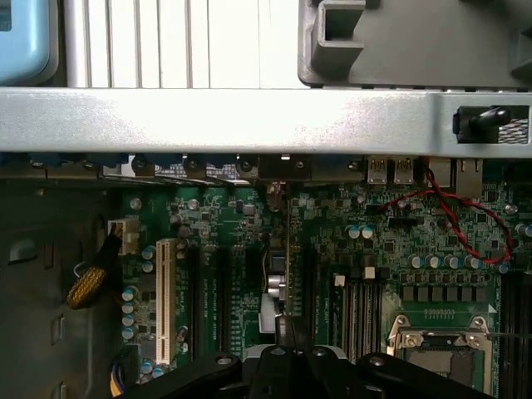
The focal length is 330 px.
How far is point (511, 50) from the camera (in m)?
0.241
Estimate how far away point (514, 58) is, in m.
0.241
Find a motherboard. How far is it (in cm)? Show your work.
Pixel: (377, 278)
Endpoints: (123, 275), (501, 284)
Apparent size = √((501 − 123)² + (284 − 275)²) = 378 px
Real size ≈ 27.6 cm
Distance = focal length × real size / apparent size = 330 × 27.6 / 378 = 24.1 cm
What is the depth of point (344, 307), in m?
0.235
